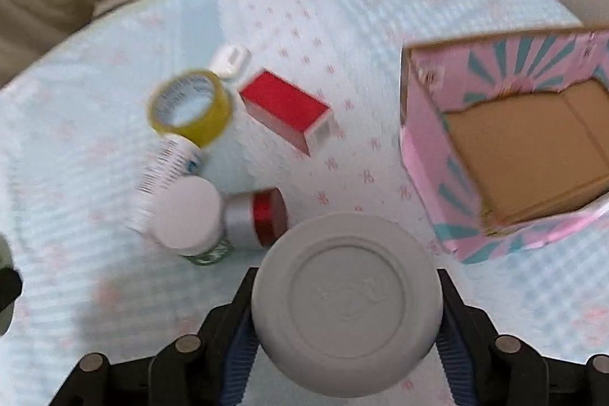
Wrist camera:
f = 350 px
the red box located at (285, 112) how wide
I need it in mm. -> About 49 millimetres, judging by the image.
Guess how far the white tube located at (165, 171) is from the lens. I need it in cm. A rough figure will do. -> About 28 centimetres.
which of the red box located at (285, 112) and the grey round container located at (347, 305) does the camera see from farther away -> The farther one is the red box.
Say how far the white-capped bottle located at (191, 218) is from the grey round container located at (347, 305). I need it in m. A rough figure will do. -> Looks like 0.20 metres.
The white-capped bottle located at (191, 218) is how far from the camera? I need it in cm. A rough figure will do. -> Estimated at 25 centimetres.
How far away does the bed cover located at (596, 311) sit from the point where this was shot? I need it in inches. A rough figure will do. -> The camera is 9 inches from the bed cover located at (596, 311).
